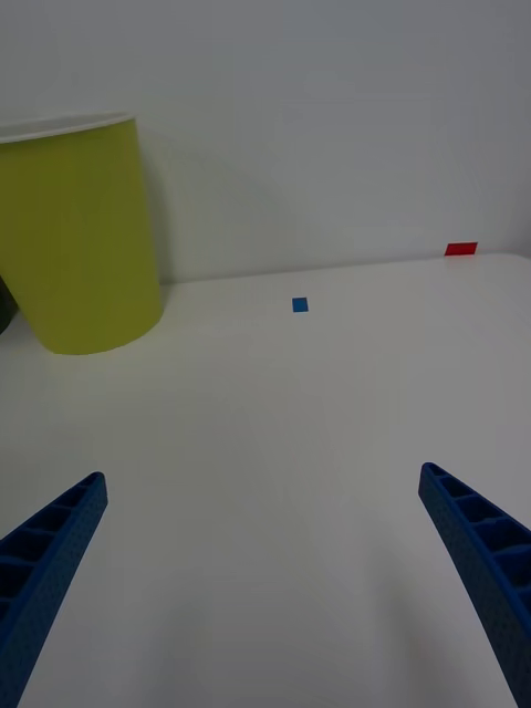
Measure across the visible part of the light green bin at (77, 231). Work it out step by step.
Physical span ≈ 29.6 cm
Opposite edges: (58, 120), (90, 353)
Span in pixels = √((90 - 58)² + (353 - 120)²) = 235 px
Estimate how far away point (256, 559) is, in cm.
28.6
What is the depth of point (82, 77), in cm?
52.1
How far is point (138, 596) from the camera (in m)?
0.280
